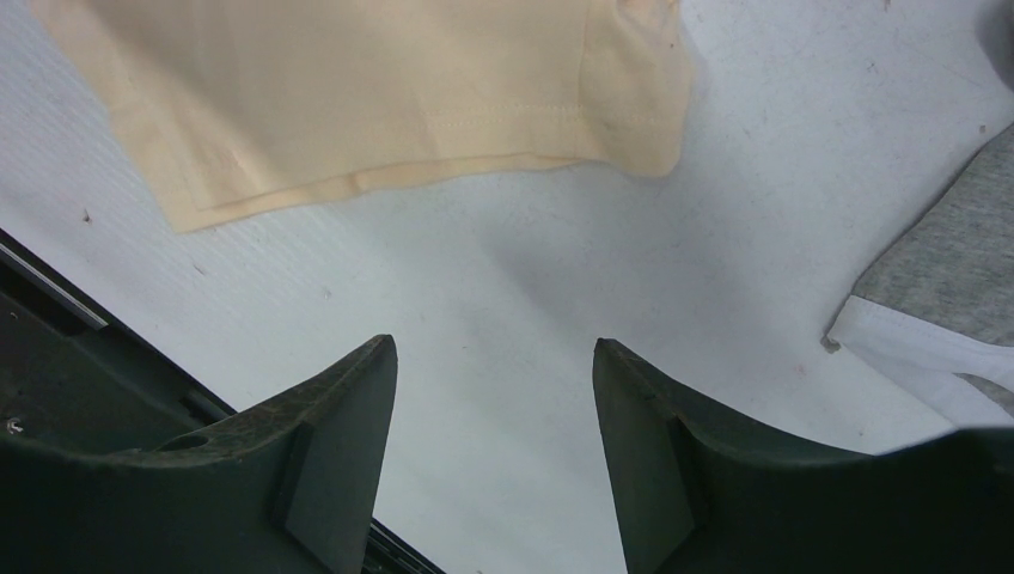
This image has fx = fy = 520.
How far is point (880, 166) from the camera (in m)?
0.17
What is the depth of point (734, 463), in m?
0.06
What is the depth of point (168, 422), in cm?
27.6
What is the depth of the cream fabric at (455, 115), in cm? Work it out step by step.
Physical size ≈ 21.2 cm
Edges: (110, 115), (683, 115)
Size in pixels = 683 − 110 = 573 px
Distance = focal length × physical size / size in pixels = 520 × 21.2 / 573 = 19.2 cm
